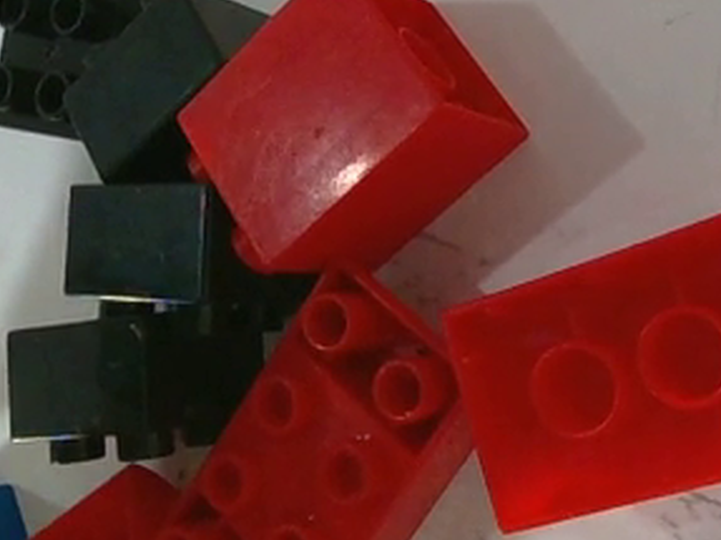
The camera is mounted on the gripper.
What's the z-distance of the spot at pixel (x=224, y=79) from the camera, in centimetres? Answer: 15.5 cm
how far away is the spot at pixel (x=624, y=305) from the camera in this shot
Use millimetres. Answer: 131 mm
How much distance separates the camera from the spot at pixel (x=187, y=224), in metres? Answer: 0.159 m
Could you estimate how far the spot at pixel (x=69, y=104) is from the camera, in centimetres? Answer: 17.4 cm
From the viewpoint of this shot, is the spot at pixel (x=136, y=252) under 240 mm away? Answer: Yes
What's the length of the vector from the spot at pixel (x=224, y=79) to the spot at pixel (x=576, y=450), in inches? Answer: 3.0 in
